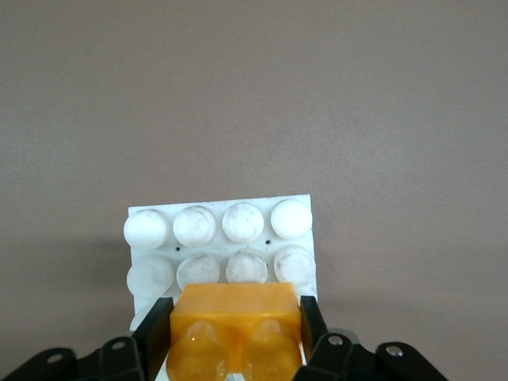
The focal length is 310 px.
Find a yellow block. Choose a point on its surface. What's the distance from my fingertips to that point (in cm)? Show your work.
Where the fingertips would meet: pixel (237, 310), depth ≈ 16.4 cm
Yellow block: pixel (235, 330), depth ≈ 13.8 cm
Forward = object depth - fingertip depth = 13.8 - 16.4 = -2.6 cm
Right of the fingertips ≈ 0.1 cm
Down from the fingertips ≈ -0.1 cm
Straight-line distance = sqrt(forward^2 + right^2 + down^2) = sqrt((-2.6)^2 + 0.1^2 + (-0.1)^2) = 2.6 cm
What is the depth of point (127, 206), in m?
0.219
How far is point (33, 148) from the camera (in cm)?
21.8
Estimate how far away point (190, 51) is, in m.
0.223
